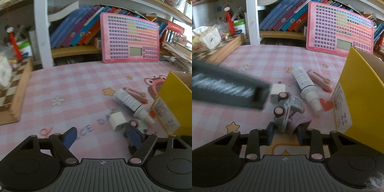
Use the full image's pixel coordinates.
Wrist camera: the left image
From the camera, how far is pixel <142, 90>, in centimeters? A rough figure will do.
32 cm
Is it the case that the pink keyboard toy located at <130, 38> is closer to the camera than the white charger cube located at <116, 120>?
No
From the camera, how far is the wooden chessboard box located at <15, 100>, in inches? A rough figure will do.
8 in
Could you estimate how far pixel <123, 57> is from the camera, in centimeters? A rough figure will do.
43 cm
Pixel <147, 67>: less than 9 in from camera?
No
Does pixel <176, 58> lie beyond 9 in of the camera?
Yes
